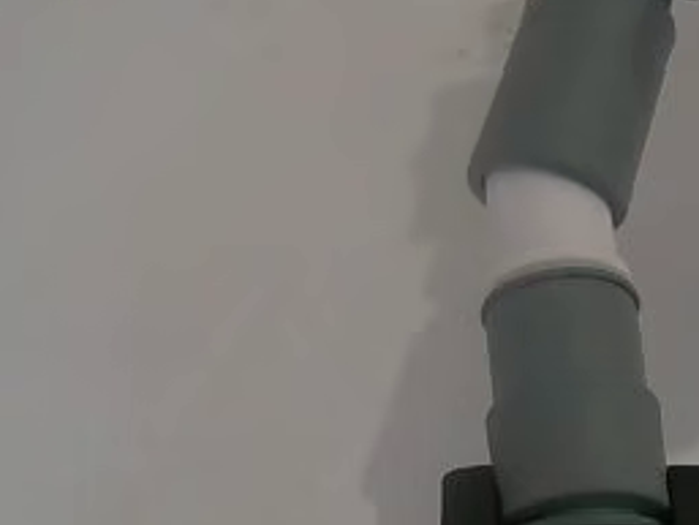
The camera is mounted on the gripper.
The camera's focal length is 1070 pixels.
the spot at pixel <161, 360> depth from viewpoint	0.329 meters
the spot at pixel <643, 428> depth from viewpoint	0.159 meters
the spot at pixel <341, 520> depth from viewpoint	0.282 meters
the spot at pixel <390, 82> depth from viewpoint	0.379 meters
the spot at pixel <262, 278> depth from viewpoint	0.339 meters
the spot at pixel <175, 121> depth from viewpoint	0.391 meters
